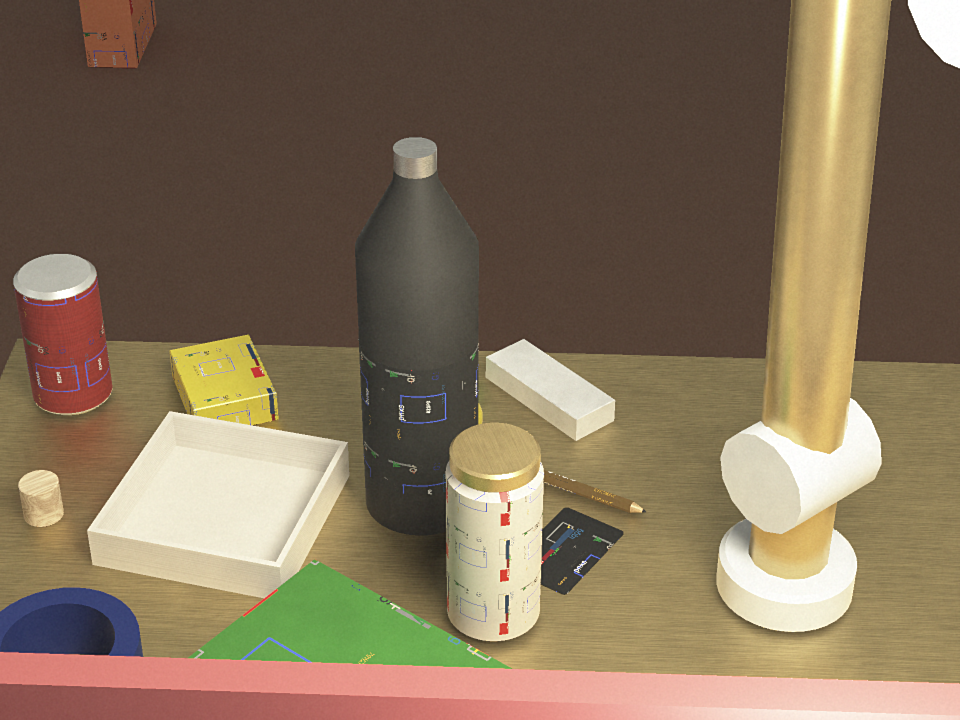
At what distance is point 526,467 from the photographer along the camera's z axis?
3.964 feet

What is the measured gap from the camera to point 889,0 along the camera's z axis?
106.9 centimetres

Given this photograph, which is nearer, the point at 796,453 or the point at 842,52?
the point at 842,52

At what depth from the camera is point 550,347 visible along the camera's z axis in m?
3.221

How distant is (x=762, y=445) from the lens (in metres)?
1.228

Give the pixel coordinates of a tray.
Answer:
(220,505)

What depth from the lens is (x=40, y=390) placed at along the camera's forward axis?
1.494 meters

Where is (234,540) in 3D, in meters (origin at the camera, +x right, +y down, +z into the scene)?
(-0.186, 0.137, 1.374)

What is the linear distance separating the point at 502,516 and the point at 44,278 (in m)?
0.467

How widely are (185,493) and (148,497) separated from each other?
0.029 m

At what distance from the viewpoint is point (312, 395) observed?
1.531 metres

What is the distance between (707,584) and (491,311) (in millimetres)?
1997

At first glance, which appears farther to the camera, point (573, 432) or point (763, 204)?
point (763, 204)

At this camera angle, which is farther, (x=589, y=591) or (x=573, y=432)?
(x=573, y=432)

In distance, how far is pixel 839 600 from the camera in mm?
1292

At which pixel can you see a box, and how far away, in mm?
[224, 381], 1498 mm

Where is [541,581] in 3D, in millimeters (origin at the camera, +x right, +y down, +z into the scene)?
(45, 164, 1341)

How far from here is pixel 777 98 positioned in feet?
13.163

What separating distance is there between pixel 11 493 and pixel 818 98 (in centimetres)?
71.2
